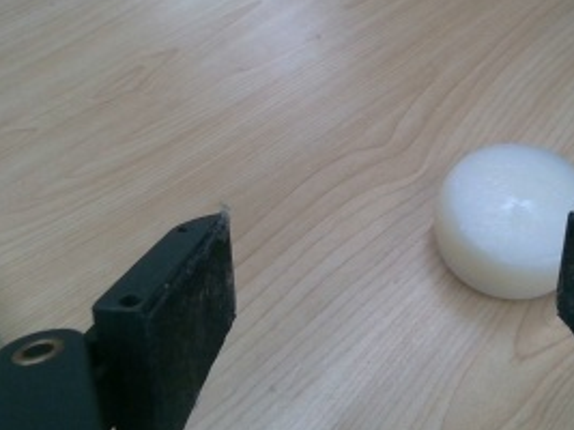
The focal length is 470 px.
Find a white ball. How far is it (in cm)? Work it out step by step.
Location: (514, 190)
Opposite edges: (469, 285), (547, 151)
Span in pixels = √((547 − 469)² + (285 − 151)²) = 155 px
Actual span ≈ 6.6 cm
Depth = focal length × actual span ÷ span in pixels = 470 × 6.6 ÷ 155 = 20.0 cm
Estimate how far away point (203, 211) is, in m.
0.238
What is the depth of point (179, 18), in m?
0.328
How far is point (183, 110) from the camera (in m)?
0.278
